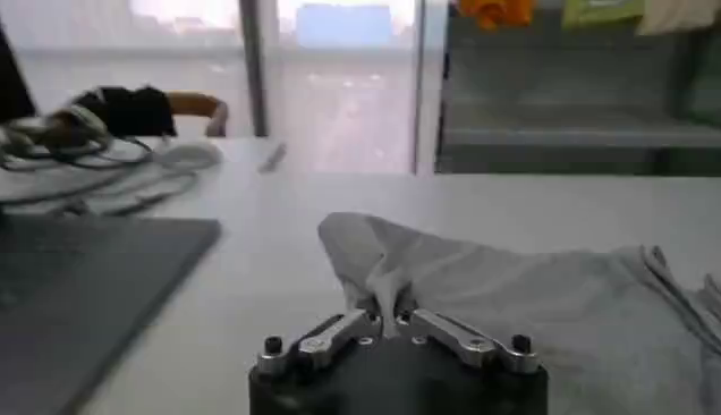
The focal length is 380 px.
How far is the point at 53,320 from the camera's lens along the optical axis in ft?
0.89

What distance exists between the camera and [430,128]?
162.1 cm

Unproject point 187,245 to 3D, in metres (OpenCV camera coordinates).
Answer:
(-0.170, 0.037, 0.367)

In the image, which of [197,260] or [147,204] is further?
[147,204]

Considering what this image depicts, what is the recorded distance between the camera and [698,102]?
127.2 cm

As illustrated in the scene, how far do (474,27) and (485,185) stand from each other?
996 millimetres

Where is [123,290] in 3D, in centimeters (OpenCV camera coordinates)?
(-19.4, 6.8, 30.3)

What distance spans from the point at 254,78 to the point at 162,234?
4.647 ft

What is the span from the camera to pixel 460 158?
1.48m

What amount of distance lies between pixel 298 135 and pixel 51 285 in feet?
4.90

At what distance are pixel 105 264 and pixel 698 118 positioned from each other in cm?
169.5

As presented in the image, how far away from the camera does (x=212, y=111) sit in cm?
152.0

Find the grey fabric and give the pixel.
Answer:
(543, 305)

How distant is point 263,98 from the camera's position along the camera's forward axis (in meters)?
1.69

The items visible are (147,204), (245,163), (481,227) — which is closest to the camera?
(481,227)

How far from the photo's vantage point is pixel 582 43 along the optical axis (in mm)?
1314

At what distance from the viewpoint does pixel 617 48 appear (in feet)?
4.32

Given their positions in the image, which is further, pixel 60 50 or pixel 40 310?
pixel 60 50
